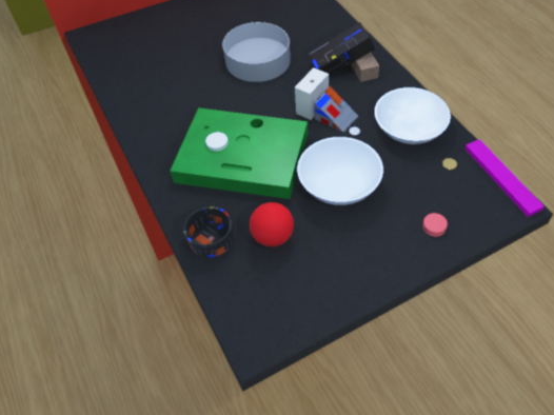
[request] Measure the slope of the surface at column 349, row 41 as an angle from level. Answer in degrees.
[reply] 24
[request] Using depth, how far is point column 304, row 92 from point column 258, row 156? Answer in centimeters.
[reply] 14.7
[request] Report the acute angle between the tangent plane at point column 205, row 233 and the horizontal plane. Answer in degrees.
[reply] 0
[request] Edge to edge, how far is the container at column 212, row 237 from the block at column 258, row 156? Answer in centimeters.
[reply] 6.3
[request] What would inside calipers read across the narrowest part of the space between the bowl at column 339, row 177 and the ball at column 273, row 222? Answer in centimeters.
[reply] 4.6
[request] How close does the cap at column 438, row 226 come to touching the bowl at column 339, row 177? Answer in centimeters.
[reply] 9.0
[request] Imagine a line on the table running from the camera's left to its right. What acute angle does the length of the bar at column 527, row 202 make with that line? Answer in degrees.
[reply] 65
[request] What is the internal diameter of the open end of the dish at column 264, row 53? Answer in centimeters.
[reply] 12.6
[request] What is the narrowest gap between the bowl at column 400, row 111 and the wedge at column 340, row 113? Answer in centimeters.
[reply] 4.6
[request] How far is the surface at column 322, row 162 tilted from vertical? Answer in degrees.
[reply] 45
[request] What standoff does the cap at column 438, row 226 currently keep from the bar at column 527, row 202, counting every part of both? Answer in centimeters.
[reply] 12.5
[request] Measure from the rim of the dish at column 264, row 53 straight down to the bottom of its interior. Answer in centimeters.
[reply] 3.6
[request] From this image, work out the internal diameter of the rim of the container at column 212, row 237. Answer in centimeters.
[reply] 6.6
